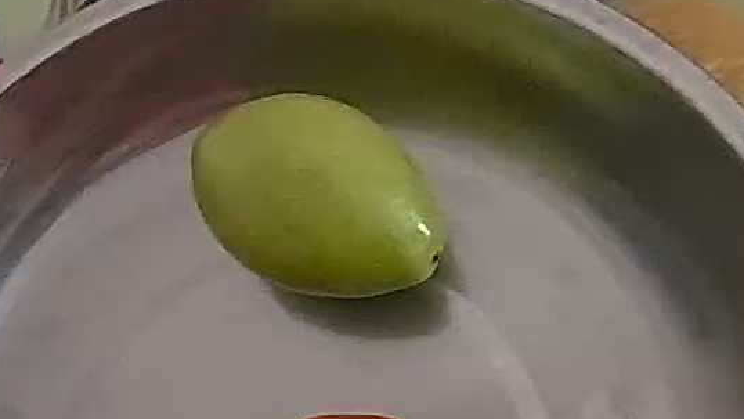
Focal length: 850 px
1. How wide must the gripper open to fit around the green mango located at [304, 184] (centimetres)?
About 4.8 cm, judging by the image.
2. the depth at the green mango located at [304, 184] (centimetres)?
16.0 cm from the camera.
